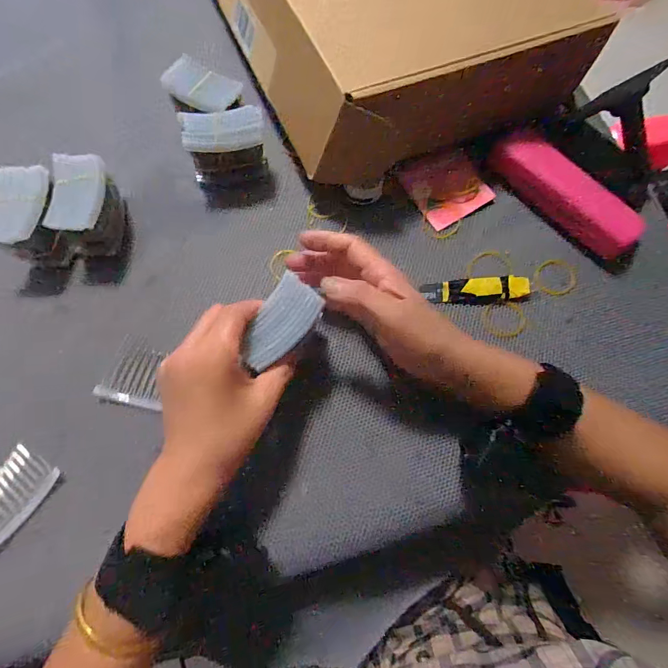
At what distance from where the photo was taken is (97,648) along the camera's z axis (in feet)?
0.750

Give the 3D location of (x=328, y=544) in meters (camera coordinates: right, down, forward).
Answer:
(-0.005, 0.173, 0.331)

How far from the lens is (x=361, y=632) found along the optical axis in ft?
1.226

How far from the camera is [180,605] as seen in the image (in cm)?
25.7

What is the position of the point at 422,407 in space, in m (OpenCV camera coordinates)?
(0.071, 0.059, 0.323)

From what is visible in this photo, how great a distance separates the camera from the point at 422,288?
37.1 centimetres

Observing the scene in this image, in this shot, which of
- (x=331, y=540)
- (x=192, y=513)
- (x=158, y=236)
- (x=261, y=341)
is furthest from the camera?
(x=158, y=236)

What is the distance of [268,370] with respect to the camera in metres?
0.275

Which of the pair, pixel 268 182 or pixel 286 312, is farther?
pixel 268 182

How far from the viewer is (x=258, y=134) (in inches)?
14.89

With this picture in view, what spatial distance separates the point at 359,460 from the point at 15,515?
26.0cm

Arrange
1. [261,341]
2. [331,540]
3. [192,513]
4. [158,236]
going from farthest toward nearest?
[158,236], [331,540], [261,341], [192,513]

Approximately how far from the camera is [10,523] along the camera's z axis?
293 mm

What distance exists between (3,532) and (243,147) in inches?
14.27

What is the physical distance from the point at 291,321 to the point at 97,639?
0.710 ft

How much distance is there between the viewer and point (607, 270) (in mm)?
350

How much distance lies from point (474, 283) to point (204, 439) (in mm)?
258

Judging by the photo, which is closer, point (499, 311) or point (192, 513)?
point (192, 513)

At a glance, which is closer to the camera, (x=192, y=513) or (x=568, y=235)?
(x=192, y=513)

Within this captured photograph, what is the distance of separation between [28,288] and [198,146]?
195mm

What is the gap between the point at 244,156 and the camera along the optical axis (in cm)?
37.9

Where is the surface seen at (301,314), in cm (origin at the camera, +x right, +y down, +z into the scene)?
(-2.3, -1.4, 28.1)

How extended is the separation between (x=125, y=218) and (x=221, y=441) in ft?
0.788
